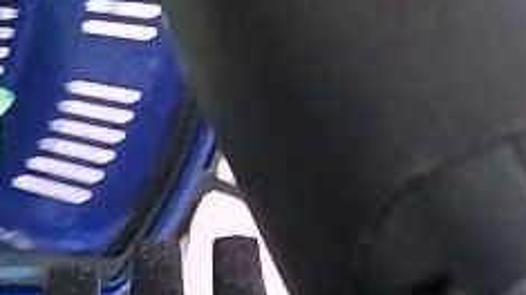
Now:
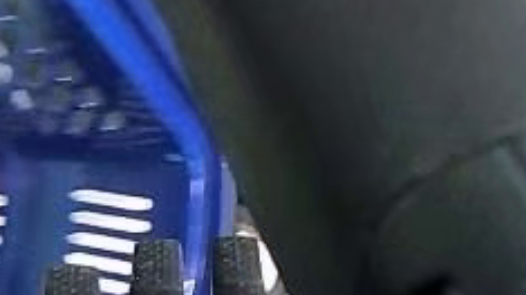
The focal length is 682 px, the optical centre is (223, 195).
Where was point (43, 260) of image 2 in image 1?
out of view
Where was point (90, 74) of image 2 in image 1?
out of view
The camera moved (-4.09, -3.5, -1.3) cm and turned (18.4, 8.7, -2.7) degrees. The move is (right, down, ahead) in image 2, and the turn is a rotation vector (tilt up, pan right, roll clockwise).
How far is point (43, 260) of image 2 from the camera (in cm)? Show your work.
In image 1: out of view, so can't triangulate
Depth ≈ 40.2 cm
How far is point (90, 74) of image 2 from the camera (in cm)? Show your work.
In image 1: out of view, so can't triangulate
Depth ≈ 32.8 cm
